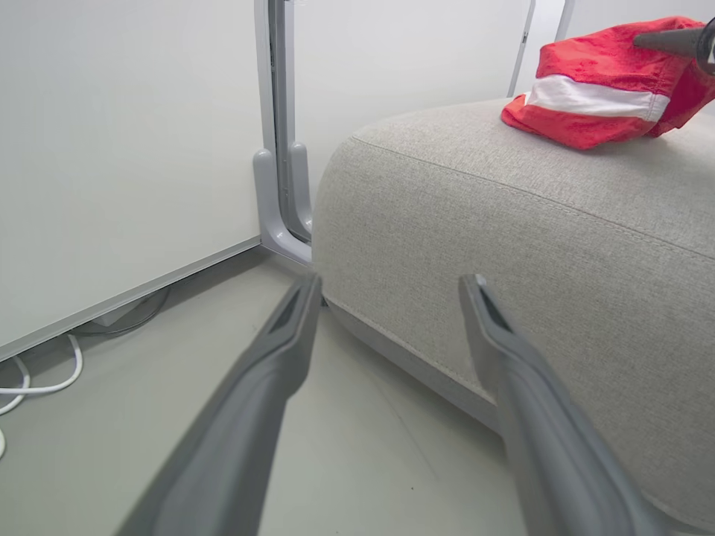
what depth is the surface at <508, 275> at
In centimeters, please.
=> Estimated at 30.6 cm.
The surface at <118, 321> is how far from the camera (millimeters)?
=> 622 mm, roughly.
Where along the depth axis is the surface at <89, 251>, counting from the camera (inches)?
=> 20.1 in or so.
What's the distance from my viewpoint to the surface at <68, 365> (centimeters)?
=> Close to 55.5 cm.
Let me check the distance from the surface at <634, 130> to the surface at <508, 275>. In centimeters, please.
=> 18.1 cm
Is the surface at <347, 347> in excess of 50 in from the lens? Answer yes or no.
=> No
